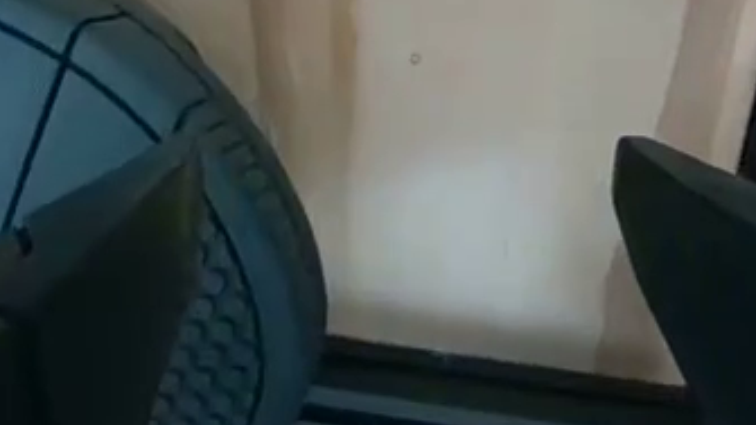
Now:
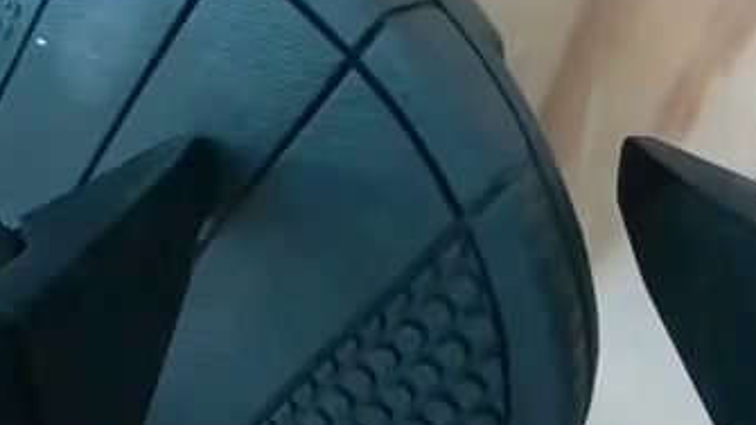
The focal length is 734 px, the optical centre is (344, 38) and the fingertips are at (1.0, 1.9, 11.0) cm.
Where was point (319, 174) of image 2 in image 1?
[64, 152]
